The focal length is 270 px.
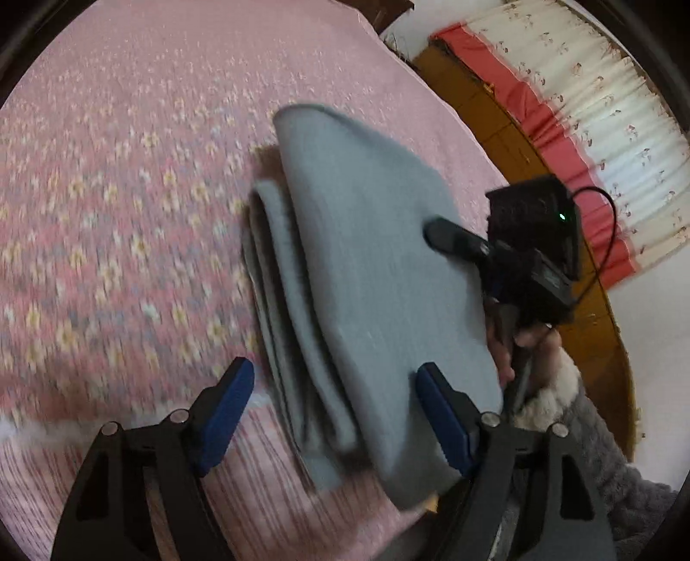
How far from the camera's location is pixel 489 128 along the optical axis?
1.656 meters

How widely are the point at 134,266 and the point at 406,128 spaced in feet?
1.312

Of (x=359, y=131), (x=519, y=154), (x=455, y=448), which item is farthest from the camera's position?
(x=519, y=154)

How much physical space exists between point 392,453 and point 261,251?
116mm

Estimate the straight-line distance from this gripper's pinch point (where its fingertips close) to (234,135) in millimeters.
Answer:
162

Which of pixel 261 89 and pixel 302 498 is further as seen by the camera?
pixel 261 89

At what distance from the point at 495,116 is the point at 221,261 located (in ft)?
8.247

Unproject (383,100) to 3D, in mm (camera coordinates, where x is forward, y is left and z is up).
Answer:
(356, -81, 322)

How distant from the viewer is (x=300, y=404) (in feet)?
0.379

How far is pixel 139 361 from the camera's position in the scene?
85 mm

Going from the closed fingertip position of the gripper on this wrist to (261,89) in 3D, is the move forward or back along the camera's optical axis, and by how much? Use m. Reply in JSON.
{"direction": "forward", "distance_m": 0.060}

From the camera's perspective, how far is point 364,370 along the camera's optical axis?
0.110 m

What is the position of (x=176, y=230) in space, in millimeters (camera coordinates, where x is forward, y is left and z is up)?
(112, 78, 31)

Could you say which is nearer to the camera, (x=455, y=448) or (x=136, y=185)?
(x=455, y=448)

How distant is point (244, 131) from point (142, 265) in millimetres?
123

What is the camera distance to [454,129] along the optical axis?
612 millimetres

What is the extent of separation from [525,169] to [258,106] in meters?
2.212

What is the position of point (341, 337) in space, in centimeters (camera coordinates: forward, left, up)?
(11.2, -0.3, -1.9)

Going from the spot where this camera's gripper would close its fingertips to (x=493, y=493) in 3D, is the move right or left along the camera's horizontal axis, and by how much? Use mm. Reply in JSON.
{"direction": "right", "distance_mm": 39}

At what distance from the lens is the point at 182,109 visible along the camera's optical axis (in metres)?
0.133

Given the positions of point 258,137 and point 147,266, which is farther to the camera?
point 258,137

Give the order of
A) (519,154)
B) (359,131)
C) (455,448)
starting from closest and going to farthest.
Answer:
(455,448), (359,131), (519,154)

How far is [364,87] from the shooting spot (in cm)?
33.9

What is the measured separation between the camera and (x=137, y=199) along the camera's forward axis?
10.2cm

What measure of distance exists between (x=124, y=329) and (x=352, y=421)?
0.351 feet

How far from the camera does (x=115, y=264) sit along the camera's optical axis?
0.089 m

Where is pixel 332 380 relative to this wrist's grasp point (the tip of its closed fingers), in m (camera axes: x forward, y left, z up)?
(-0.015, 0.001, -0.004)
